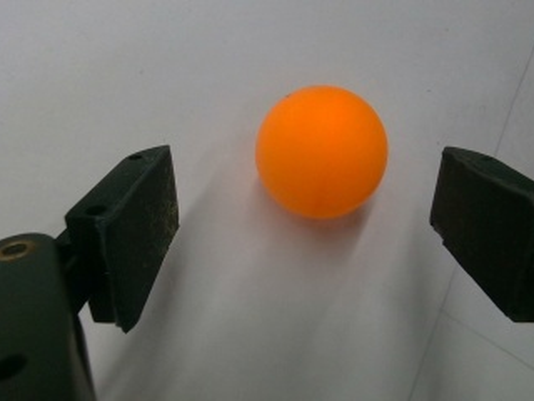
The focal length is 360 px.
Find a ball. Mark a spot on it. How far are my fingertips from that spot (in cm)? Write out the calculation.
Where the fingertips would meet: pixel (297, 184), depth ~ 10.8 cm
Ball: pixel (322, 152), depth ~ 9.5 cm
Ahead = object depth - fingertip depth = 9.5 - 10.8 = -1.3 cm
Right of the fingertips ~ 0.6 cm
Down from the fingertips ~ -0.8 cm
Distance = sqrt(ahead**2 + right**2 + down**2) = sqrt((-1.3)**2 + 0.6**2 + (-0.8)**2) = 1.6 cm
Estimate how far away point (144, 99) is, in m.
0.135
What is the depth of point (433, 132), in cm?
15.2
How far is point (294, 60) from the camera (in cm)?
15.6
